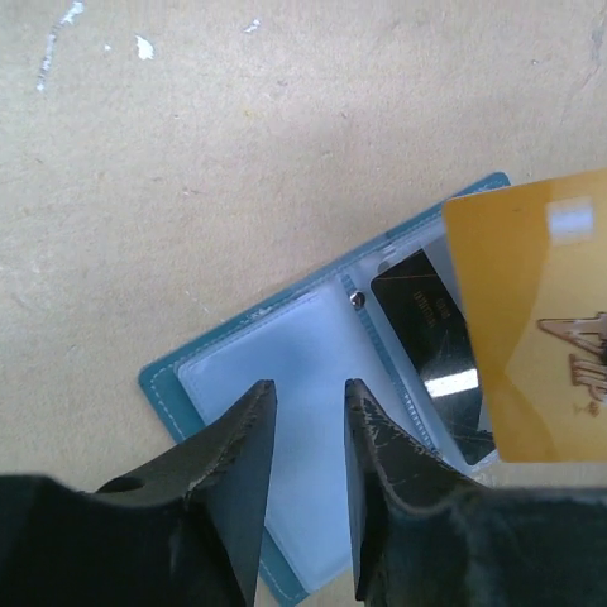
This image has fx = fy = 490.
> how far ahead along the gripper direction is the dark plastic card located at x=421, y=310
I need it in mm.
About 40 mm.
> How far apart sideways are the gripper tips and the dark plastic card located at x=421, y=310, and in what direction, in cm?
Right: 4.0 cm.
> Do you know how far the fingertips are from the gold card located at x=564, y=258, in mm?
About 79 mm.
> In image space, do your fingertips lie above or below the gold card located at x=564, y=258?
Below.
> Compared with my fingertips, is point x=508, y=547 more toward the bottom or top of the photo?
Bottom.
